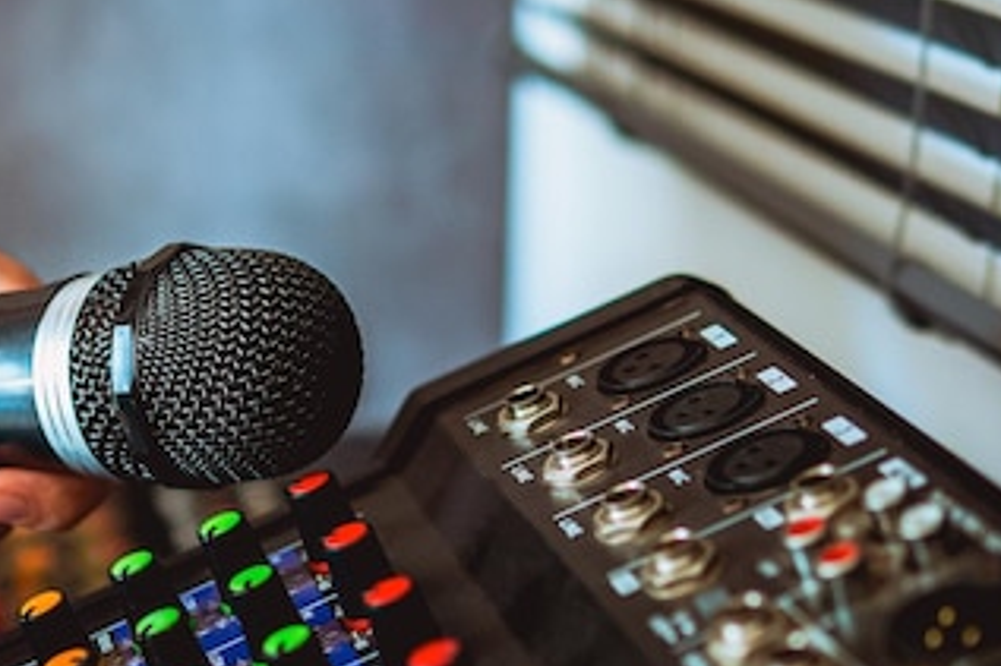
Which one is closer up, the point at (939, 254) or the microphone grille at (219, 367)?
The microphone grille at (219, 367)
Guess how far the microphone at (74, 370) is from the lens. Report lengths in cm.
Around 61.0 centimetres
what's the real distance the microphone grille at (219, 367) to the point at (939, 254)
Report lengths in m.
Around 0.219 metres
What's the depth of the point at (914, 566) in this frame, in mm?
Around 495 millimetres
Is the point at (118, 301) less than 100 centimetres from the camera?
Yes
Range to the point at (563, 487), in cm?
Around 54.9 centimetres
